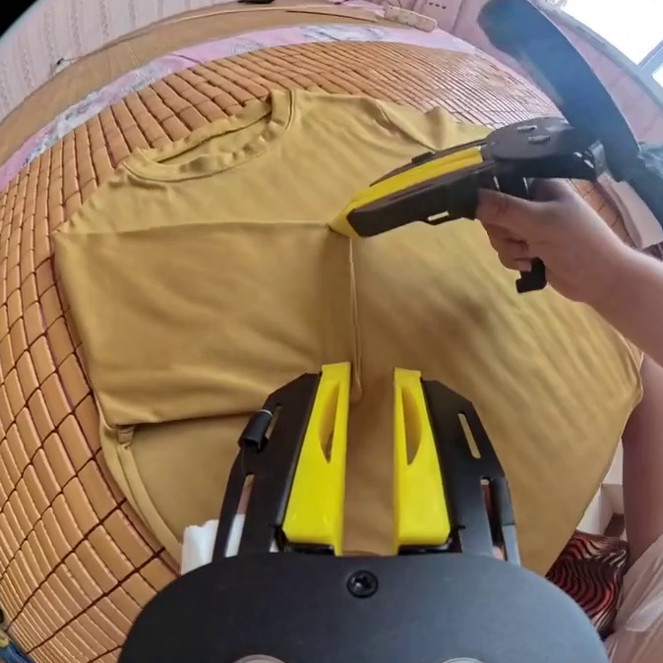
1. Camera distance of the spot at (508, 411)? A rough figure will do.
Looks like 19 cm.
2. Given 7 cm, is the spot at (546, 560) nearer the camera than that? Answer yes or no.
No.
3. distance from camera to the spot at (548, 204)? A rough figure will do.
Estimated at 12 cm.
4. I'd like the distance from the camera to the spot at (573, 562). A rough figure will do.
The spot at (573, 562) sits about 21 cm away.
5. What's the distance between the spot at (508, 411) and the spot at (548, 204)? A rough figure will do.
I'd say 16 cm.
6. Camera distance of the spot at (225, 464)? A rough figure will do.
15 cm or so.
